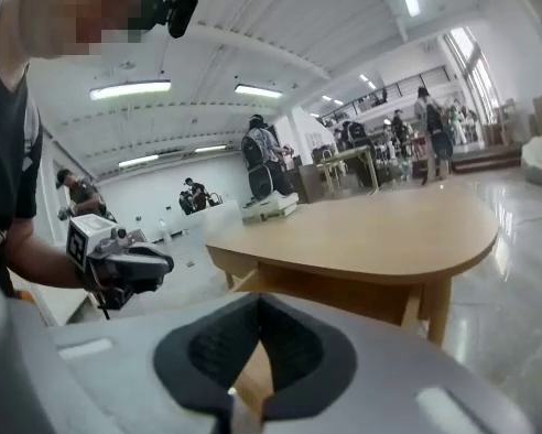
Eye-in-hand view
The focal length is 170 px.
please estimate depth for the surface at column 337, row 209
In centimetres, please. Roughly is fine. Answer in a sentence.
Relative to the camera, the surface at column 337, row 209 sits at a depth of 58cm.
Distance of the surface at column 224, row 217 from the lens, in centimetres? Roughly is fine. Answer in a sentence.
From where the picture was taken, the surface at column 224, row 217 is about 299cm away.
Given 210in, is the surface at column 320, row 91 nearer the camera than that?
yes
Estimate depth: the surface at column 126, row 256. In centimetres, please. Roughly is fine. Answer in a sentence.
The distance between the lens and the surface at column 126, row 256 is 21cm.
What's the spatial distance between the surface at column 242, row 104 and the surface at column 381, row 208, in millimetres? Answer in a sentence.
The distance of the surface at column 242, row 104 from the surface at column 381, row 208 is about 4608mm.
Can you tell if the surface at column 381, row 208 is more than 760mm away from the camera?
no
